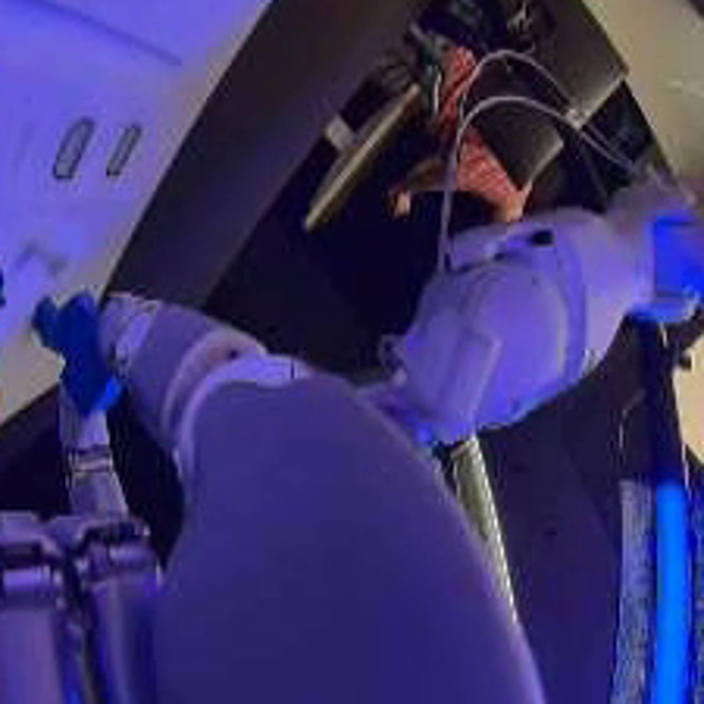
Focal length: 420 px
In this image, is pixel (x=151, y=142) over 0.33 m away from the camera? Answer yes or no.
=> no
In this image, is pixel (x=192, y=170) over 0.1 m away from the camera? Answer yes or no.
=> yes
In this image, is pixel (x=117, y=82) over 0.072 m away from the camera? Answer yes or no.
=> yes
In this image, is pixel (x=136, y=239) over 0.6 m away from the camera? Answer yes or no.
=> no
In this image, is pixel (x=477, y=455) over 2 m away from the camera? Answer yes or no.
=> yes
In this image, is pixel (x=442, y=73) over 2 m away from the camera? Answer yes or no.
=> no
